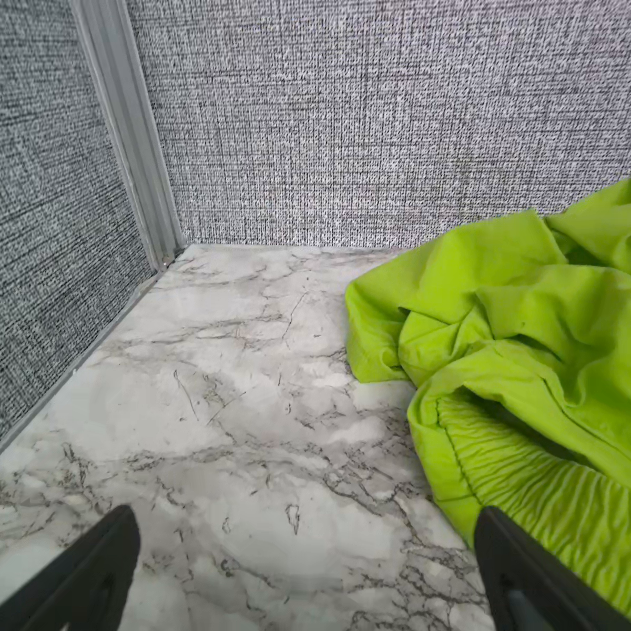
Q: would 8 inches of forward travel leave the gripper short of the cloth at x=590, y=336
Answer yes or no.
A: No.
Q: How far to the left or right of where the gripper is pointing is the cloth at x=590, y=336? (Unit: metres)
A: Right: 0.169 metres.
